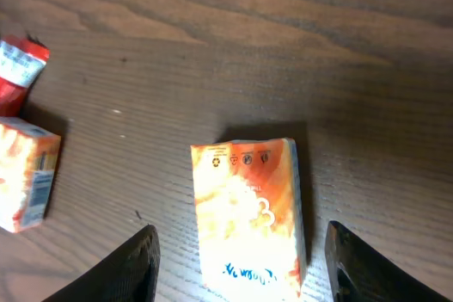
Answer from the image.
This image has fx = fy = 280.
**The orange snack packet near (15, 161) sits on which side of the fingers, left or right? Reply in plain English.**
Left, judging by the image.

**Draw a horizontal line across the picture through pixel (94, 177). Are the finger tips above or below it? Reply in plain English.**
In the picture, the finger tips are below pixel (94, 177).

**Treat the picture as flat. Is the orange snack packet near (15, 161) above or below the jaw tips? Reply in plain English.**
The orange snack packet near (15, 161) appears above the jaw tips in the picture.

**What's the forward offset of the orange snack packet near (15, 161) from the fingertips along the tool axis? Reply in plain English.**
Approx. 98 mm.

